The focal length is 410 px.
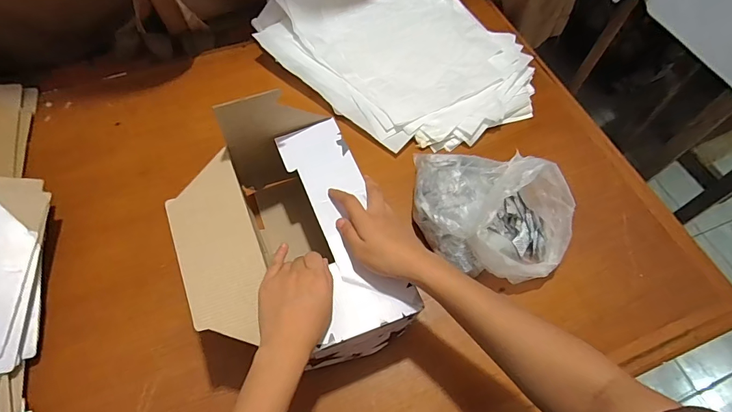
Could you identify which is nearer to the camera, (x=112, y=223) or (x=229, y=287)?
(x=229, y=287)

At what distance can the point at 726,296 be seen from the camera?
566 mm

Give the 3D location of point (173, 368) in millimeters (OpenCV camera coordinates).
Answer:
(-247, 209, 525)

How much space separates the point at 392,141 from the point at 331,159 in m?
0.173

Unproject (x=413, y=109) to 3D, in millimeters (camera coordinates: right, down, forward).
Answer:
(81, -163, 691)

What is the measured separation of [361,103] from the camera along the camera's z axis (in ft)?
2.306

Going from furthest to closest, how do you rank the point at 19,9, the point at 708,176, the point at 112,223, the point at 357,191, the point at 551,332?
the point at 708,176, the point at 19,9, the point at 112,223, the point at 357,191, the point at 551,332

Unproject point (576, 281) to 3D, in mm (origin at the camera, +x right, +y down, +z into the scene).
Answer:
(296, 106, 575)

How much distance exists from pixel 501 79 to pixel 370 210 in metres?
0.390

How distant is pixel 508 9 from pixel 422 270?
2.376 feet

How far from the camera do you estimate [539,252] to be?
57.6 cm

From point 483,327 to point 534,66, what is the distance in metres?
0.553

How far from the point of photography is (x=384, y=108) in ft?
2.287

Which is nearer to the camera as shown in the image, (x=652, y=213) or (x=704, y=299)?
(x=704, y=299)

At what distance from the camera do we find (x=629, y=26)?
1.442 meters

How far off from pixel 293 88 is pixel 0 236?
0.465m

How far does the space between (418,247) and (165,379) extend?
14.41 inches

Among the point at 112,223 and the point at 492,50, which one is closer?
the point at 112,223

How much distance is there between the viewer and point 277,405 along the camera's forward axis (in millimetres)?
349

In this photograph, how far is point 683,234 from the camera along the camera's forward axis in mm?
611

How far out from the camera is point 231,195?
1.598 feet

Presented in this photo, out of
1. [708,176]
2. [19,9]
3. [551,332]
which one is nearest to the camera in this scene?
[551,332]

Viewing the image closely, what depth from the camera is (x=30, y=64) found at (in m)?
0.760
